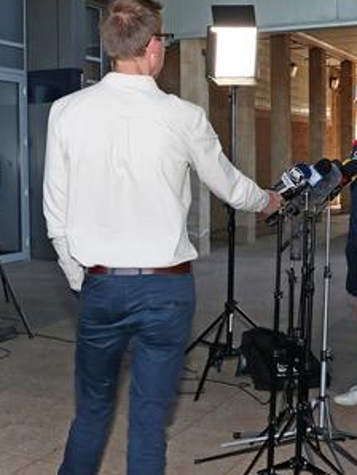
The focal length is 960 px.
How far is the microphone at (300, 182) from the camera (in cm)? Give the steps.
Edges: (281, 197), (326, 170)
True size across the view ≈ 18.7 cm
Size in pixels = √((326 - 281)² + (197 - 170)²) = 52 px
Distance = focal length · true size / size in pixels = 960 · 18.7 / 52 = 345.2 cm
